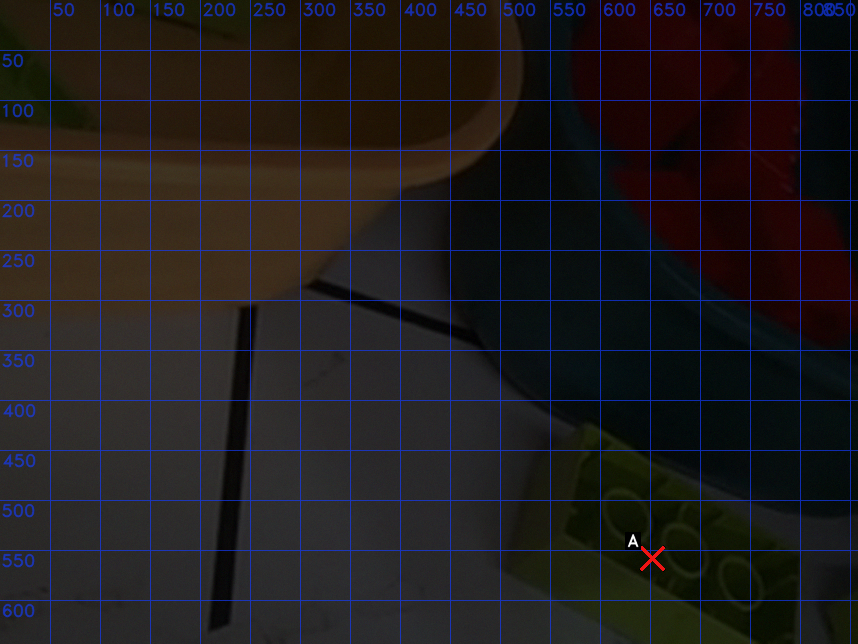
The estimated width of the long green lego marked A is 38 millimeters.
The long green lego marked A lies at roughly 255 millimeters from the camera.
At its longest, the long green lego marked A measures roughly 68 millimeters.
